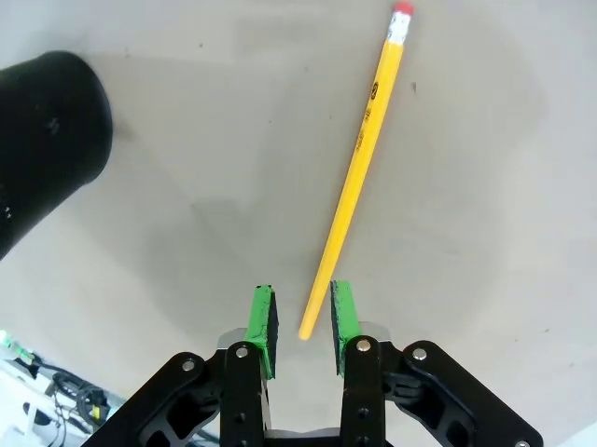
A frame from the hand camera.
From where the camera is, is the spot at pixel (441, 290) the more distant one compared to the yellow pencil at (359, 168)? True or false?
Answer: true
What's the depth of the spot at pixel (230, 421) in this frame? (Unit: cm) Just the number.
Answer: 8
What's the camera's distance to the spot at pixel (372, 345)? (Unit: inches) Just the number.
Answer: 4
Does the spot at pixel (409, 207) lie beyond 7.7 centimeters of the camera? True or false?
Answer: true
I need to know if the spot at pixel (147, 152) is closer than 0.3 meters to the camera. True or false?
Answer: true
